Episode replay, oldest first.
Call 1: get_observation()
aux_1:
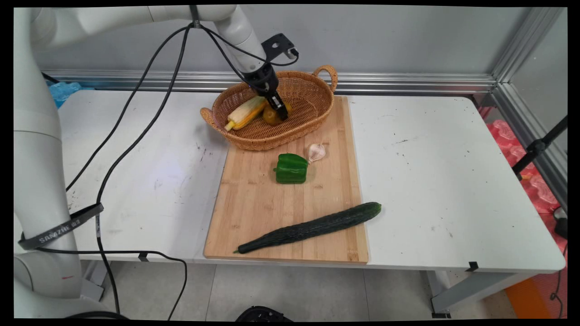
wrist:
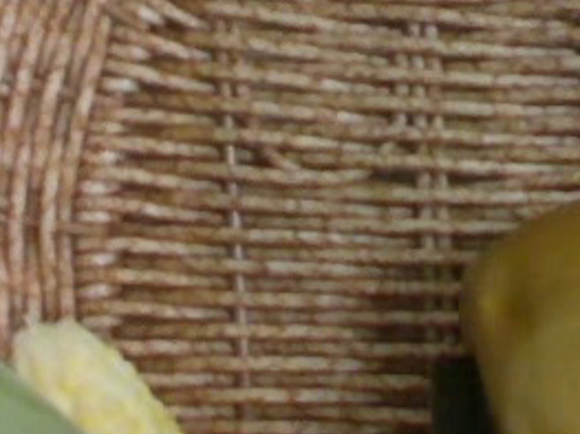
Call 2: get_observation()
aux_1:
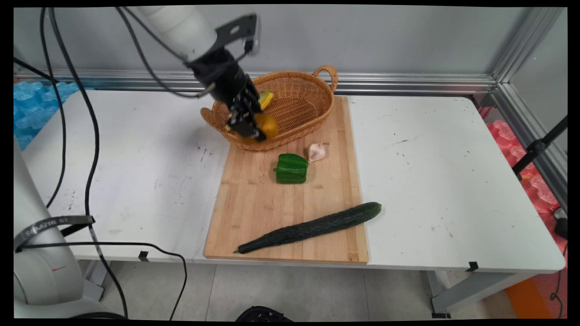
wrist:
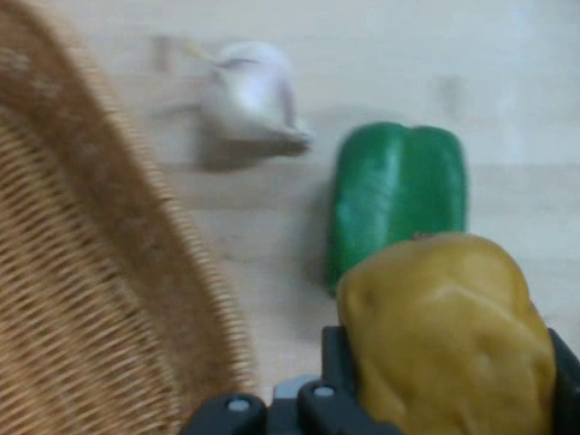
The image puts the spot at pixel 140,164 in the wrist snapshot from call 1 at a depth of 231mm.
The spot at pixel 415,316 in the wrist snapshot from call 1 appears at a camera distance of 222mm.
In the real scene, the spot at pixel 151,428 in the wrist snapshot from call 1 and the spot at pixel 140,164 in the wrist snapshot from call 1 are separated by 54mm, point to point.
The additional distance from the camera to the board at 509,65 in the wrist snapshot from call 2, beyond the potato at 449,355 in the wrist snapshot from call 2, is 226mm.
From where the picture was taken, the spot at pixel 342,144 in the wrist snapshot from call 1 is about 226mm away.
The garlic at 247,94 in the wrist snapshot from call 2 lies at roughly 336mm from the camera.
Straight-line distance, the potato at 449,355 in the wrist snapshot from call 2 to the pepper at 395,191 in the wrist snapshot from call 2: 167mm.
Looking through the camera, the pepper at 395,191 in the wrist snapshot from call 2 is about 311mm away.
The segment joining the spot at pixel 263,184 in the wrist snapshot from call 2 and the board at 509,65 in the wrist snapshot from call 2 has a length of 141mm.
